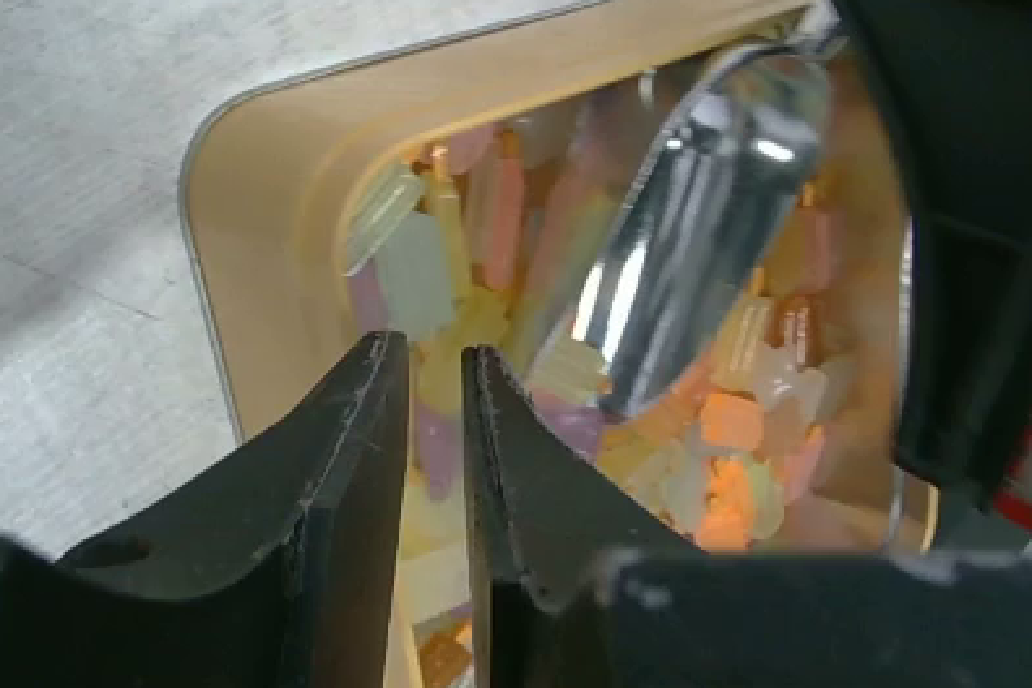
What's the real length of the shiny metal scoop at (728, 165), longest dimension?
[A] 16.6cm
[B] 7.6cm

B

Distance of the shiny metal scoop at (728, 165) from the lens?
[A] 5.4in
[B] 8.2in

B

